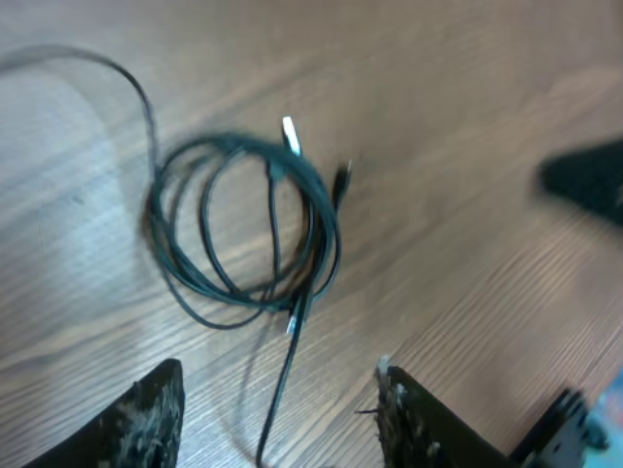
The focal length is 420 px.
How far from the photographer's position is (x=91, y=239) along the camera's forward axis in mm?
279

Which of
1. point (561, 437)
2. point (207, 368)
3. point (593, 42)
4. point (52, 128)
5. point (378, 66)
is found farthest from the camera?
point (593, 42)

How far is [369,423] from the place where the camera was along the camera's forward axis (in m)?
0.40

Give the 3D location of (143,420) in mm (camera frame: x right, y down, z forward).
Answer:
(-28, 31, 68)

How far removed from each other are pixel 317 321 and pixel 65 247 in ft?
0.68

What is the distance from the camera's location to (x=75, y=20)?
0.28m

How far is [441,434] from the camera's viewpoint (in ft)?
0.21

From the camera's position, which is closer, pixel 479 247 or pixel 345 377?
pixel 345 377

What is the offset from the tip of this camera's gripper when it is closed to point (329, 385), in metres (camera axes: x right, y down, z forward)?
(0.021, 0.100, 0.279)

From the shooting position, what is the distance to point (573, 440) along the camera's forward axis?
21.33 inches

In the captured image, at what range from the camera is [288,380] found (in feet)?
1.16

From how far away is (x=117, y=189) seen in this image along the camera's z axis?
0.29 metres

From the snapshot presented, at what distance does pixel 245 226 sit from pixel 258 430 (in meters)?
0.17

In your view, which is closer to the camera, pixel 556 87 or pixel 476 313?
pixel 476 313

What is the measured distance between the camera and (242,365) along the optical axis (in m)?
0.33

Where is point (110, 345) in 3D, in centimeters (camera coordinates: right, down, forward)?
(-13.8, 7.6, 28.2)

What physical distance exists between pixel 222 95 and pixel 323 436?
30.1cm

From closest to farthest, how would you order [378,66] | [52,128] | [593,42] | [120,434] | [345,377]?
[120,434], [52,128], [345,377], [378,66], [593,42]

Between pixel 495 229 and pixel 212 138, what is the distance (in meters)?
0.35

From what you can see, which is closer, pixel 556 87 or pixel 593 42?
pixel 556 87

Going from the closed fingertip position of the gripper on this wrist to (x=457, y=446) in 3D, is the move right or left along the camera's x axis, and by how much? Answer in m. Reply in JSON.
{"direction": "right", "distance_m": 0.027}

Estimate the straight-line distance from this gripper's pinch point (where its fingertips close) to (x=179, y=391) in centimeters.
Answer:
2.4

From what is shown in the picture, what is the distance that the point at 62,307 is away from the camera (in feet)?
0.88

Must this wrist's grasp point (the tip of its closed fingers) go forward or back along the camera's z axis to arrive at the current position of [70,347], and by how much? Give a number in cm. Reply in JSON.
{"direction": "forward", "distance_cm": 17.4}

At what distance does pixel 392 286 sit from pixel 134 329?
0.24 meters

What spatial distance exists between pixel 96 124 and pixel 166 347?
0.544 ft

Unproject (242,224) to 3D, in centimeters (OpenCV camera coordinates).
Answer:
(-5.6, -0.8, 33.8)
